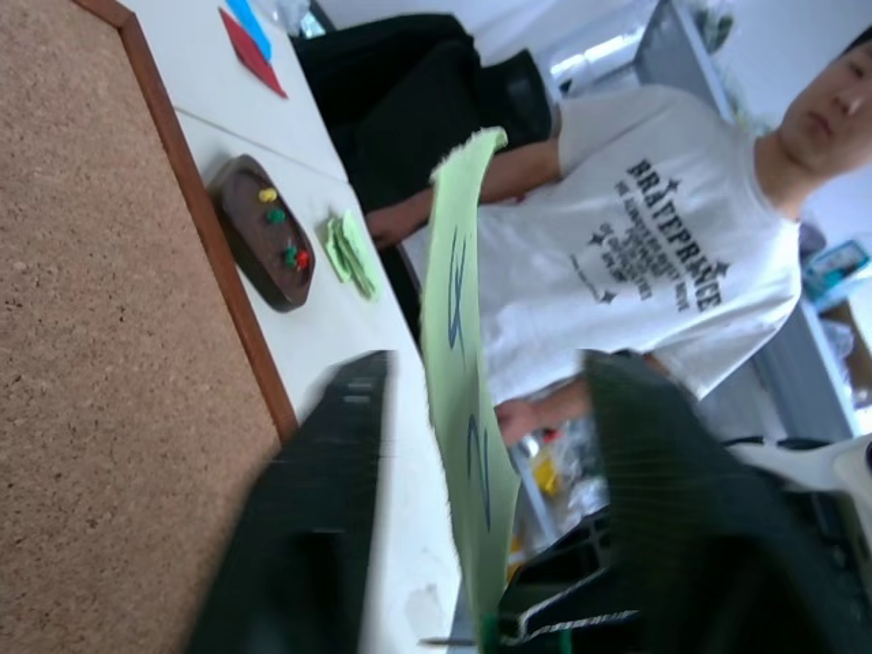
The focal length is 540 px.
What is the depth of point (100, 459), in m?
0.162
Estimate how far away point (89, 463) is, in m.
0.158
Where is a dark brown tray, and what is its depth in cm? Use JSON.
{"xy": [259, 241], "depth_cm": 31.9}
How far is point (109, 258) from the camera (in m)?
0.198
